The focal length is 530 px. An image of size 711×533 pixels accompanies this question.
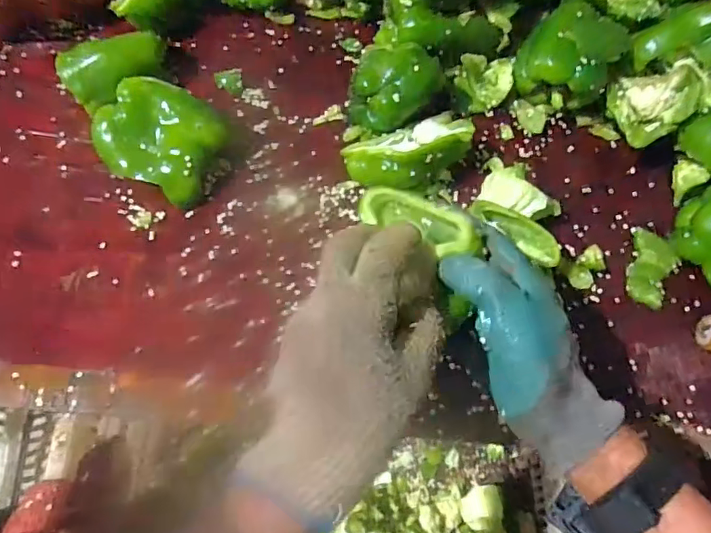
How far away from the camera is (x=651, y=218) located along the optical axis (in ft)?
1.616

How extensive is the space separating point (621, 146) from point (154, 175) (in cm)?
44.2

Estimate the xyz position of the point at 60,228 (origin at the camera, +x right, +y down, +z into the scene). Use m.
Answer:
(-0.256, -0.033, 0.469)

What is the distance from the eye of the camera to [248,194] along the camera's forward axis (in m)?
0.494

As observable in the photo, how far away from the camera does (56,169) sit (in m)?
0.494

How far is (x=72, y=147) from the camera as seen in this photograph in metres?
0.504

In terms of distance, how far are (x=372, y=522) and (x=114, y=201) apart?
463 millimetres

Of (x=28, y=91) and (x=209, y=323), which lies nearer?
(x=209, y=323)

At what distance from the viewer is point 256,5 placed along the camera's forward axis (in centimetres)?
57.2

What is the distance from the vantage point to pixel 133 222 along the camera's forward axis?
47.2 centimetres

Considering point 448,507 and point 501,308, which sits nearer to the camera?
point 501,308

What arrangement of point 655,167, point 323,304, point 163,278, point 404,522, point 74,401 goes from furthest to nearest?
point 404,522 > point 655,167 > point 163,278 > point 74,401 > point 323,304

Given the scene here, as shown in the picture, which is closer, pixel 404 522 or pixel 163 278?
pixel 163 278

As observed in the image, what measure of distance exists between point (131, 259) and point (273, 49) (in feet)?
0.895

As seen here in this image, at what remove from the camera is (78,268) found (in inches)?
17.81

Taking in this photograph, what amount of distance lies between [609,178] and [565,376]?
0.298 m

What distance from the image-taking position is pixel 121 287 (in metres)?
0.449

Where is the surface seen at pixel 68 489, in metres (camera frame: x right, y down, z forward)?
(-0.238, 0.186, 0.450)

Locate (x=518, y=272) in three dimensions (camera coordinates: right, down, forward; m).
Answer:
(0.100, 0.004, 0.324)

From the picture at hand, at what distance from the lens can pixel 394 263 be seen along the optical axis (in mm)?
286

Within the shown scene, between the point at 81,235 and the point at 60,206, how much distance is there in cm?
3.7

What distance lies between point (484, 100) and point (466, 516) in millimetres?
496

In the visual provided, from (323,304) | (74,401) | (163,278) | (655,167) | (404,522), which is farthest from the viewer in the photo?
(404,522)
